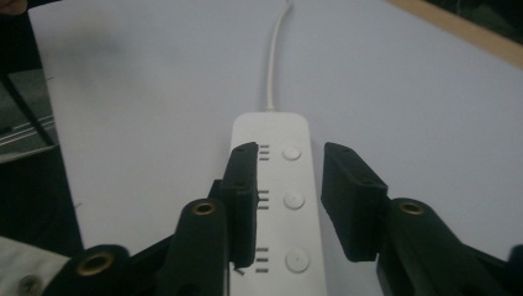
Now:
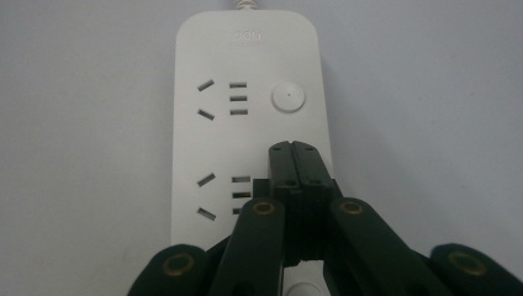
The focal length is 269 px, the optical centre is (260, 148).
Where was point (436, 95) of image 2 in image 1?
[387, 162]
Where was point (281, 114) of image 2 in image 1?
[287, 160]
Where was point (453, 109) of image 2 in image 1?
[399, 170]
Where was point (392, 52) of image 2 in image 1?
[358, 138]
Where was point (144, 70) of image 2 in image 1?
[210, 144]
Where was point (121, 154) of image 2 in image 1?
[191, 188]
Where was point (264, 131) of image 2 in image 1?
[278, 168]
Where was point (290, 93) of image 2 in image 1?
[292, 150]
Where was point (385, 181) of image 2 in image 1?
hidden
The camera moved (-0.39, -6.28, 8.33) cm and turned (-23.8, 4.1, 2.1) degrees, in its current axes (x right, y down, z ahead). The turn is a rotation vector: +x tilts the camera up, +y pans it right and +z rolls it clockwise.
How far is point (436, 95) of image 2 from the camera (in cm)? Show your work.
Match in image 1: (387, 162)
Lens distortion: small
Without the rotation = (387, 162) rotated by (23.8, -4.1, -2.1) degrees = (370, 42)
Disparity in x = 370 - 436 = -66 px
Pixels from centre = 370 - 260 = 110 px
Depth = (focal length · move right - pixels from centre · move ahead) / disparity = (269 · (-0.39) - 110 · 8.33) / (-66) = (-104.91 - 916.3) / (-66) = -1021.21 / (-66) = 15.5 cm
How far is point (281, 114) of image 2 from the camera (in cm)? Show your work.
Match in image 1: (287, 160)
Lens distortion: small
Without the rotation = (287, 160) rotated by (23.8, -4.1, -2.1) degrees = (267, 43)
Disparity in y = 43 - 114 = -71 px
Pixels from centre = 43 - 148 = -105 px
Depth = (focal length · move down - pixels from centre · move ahead) / disparity = (269 · (-6.28) - (-105) · 8.33) / (-71) = (-1689.32 - (-874.65)) / (-71) = -814.67 / (-71) = 11.5 cm
